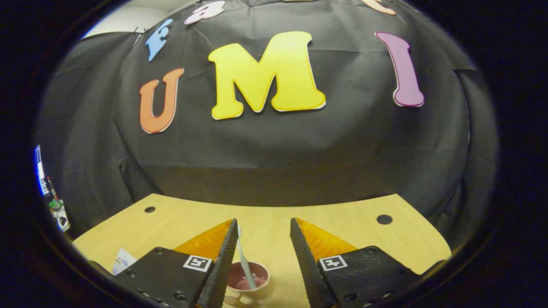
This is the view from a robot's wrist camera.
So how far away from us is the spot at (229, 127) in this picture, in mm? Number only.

471

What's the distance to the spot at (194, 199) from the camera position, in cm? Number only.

56.0

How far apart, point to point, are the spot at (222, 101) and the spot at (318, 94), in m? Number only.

0.303

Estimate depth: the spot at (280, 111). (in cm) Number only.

43.2

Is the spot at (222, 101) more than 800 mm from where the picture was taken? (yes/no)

no

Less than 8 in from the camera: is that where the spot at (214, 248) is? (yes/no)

yes

